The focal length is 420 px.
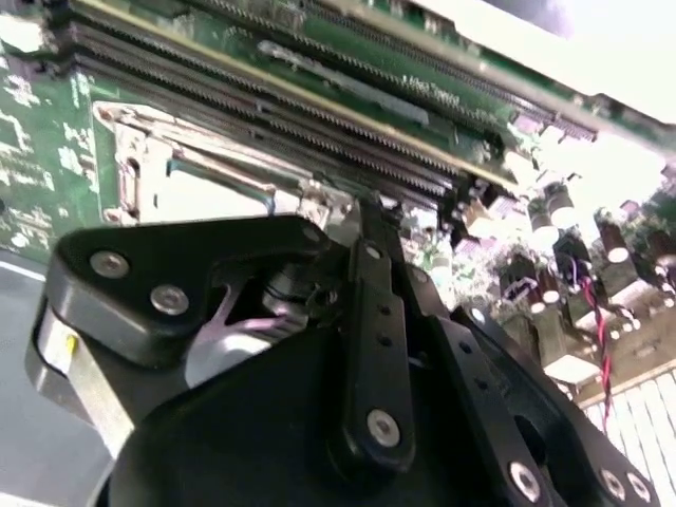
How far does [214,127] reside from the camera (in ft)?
0.472

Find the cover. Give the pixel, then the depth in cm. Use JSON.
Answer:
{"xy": [132, 158], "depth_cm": 15.9}

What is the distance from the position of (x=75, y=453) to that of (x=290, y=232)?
0.157 metres

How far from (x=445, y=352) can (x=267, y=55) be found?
8.2 cm

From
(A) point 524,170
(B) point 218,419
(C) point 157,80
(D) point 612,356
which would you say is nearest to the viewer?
(B) point 218,419

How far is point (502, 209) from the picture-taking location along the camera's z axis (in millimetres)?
128

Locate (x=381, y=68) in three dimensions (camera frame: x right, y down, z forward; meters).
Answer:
(0.013, -0.053, 0.121)

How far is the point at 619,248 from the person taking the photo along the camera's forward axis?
0.139m

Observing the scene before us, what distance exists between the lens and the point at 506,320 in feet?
0.628

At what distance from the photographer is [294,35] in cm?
11.8

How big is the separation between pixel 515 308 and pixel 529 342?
0.051 ft

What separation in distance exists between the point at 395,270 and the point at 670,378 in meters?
0.102

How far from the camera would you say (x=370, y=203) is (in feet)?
0.499

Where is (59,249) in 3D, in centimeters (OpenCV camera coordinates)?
(-4.7, 0.0, 7.1)

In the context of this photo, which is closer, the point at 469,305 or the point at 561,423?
the point at 561,423

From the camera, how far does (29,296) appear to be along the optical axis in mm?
218

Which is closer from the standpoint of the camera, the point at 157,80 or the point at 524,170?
the point at 524,170

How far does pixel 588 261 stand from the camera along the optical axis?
14.7 centimetres
